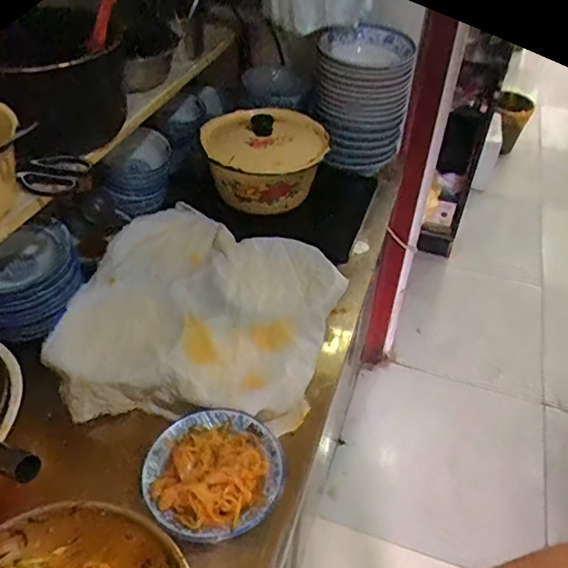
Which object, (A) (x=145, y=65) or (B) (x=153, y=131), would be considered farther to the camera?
(B) (x=153, y=131)

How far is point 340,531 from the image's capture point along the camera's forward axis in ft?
4.652

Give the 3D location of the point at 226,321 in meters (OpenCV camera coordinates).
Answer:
(-0.089, 0.058, 0.832)

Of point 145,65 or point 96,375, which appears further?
point 145,65

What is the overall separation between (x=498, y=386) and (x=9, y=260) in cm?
156.0

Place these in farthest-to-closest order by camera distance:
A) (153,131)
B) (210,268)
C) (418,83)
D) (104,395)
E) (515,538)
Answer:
(515,538), (418,83), (153,131), (210,268), (104,395)

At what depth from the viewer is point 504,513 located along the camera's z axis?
5.503ft

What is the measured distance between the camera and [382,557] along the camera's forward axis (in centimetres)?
139.0

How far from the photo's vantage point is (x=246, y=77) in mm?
1214

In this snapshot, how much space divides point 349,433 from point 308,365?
3.126 ft

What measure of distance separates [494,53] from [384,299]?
75.4cm

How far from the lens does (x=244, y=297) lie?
2.836 ft

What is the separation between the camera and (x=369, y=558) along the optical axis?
139.0 centimetres

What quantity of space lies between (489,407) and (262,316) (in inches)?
48.97

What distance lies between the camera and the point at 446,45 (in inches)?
43.47

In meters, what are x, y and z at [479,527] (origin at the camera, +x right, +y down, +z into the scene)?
(0.597, 0.744, 1.641)

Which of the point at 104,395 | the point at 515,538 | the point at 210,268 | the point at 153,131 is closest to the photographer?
the point at 104,395

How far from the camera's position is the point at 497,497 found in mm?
1698

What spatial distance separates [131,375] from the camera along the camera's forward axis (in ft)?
2.418

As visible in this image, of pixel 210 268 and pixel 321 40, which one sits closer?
pixel 210 268

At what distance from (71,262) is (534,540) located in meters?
1.602

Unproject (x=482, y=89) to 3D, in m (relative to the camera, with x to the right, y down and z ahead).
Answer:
(0.528, -0.517, 1.427)

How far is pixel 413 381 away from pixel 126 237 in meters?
1.224
